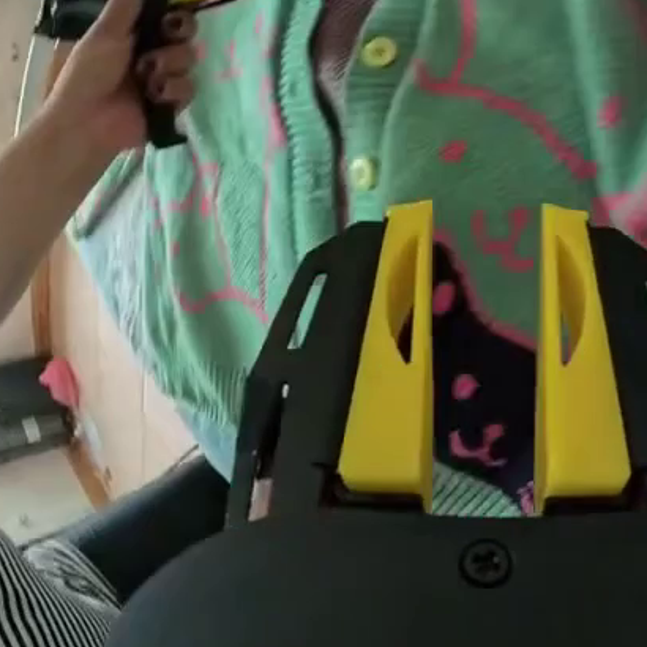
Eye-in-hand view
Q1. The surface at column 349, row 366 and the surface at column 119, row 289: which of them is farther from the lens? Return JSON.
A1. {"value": "surface at column 119, row 289"}

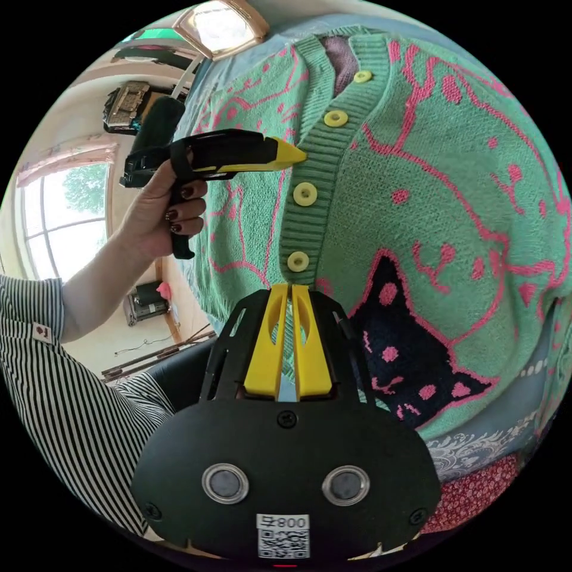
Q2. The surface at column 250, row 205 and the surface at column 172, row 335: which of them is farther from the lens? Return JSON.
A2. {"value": "surface at column 172, row 335"}

